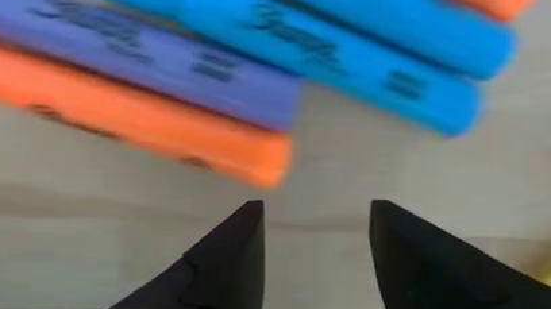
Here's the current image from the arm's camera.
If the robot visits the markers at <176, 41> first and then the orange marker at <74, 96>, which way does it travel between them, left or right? left
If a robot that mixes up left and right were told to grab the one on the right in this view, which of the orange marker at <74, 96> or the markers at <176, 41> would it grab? the orange marker
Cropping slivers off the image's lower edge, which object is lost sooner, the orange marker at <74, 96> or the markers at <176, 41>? the orange marker
